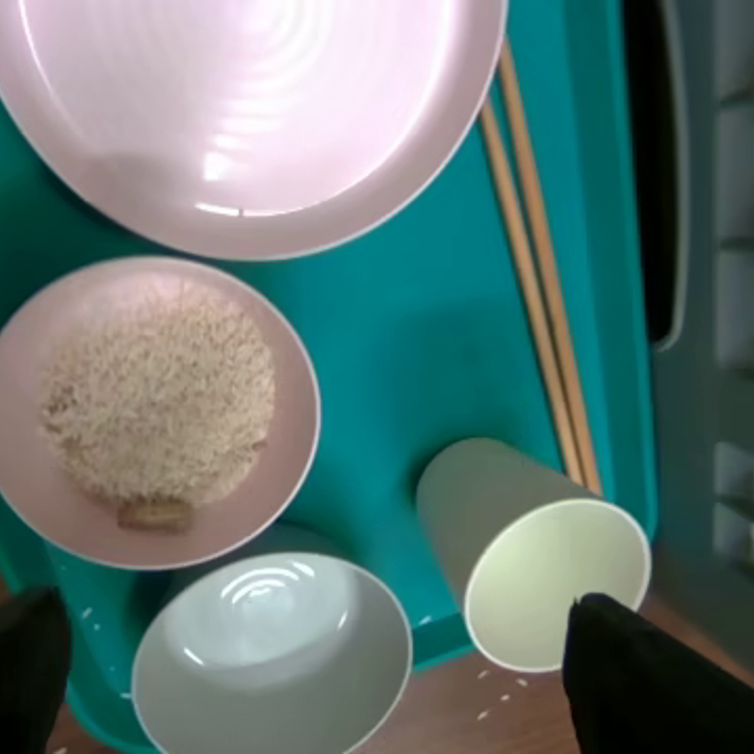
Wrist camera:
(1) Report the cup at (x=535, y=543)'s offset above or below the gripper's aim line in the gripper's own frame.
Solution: Down 11.1 cm.
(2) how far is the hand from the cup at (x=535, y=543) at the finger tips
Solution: 20.6 cm.
